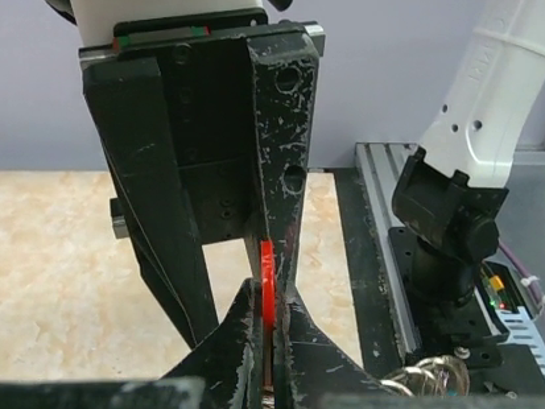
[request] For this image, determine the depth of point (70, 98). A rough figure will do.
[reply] approximately 29in
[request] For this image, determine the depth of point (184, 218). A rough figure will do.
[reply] approximately 7in
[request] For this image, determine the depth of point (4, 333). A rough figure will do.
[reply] approximately 19in
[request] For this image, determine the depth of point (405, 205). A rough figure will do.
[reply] approximately 18in
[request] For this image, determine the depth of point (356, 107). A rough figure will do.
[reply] approximately 30in
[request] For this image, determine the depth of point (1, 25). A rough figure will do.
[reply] approximately 27in
